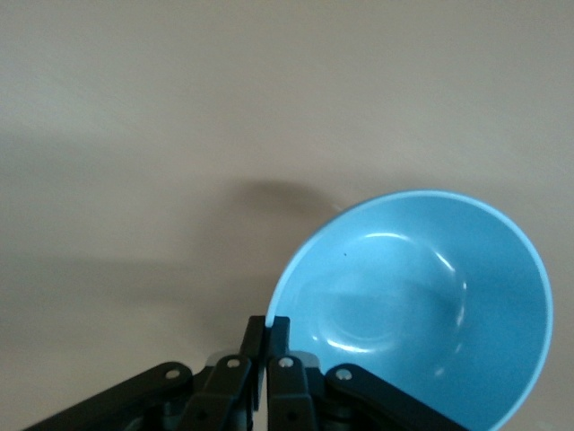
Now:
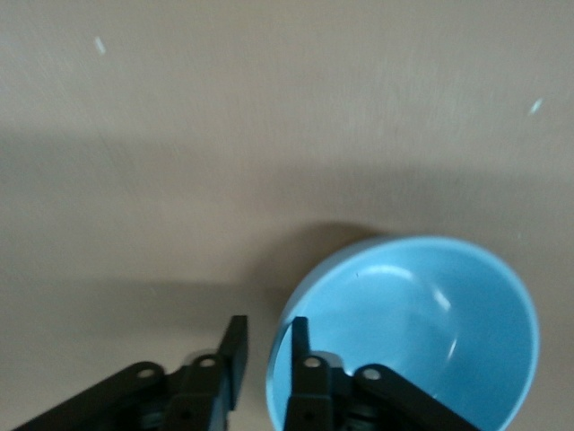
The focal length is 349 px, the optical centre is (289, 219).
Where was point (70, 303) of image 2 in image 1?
hidden
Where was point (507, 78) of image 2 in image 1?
out of view
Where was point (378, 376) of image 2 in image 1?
on the gripper
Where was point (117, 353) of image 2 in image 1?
hidden
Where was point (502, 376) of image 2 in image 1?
out of view
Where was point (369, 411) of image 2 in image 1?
on the gripper
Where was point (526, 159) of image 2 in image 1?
out of view
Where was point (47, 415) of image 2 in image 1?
on the gripper
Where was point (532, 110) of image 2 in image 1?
out of view
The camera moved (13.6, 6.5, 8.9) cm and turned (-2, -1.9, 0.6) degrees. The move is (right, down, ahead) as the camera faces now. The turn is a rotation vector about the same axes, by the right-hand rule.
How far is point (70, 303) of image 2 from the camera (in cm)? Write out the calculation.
Match in image 1: hidden, so can't triangulate
Estimated depth ≈ 18.5 cm
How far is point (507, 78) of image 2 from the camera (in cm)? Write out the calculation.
Match in image 1: out of view, so can't triangulate
Estimated depth ≈ 18.4 cm
